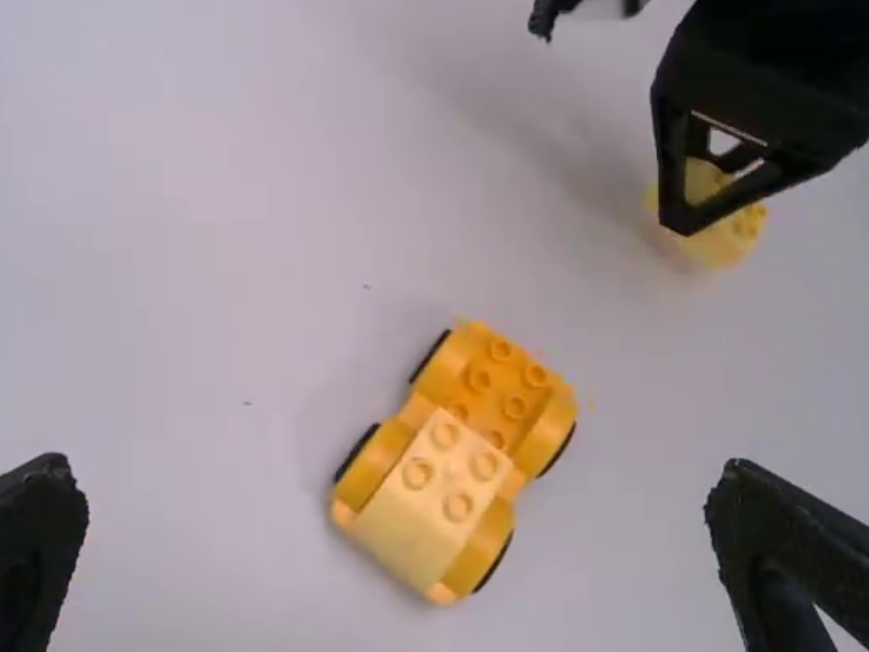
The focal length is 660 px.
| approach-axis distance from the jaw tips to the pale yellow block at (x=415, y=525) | 3.0 inches. |
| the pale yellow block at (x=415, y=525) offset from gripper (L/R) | Right by 0.3 inches. |
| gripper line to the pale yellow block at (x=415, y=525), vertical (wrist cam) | Down by 3.7 inches. |
